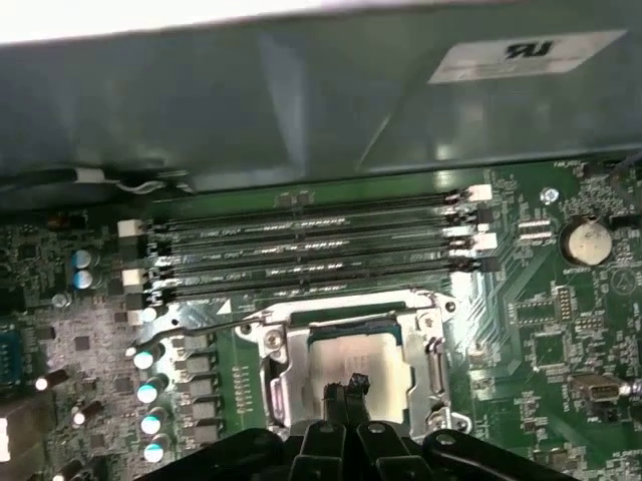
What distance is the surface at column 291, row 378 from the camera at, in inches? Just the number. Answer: 6.9
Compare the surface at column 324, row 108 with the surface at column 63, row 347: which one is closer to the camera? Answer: surface at column 324, row 108
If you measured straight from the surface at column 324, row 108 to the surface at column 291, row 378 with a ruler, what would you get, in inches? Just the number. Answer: 4.8
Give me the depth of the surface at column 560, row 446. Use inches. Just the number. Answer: 7.4
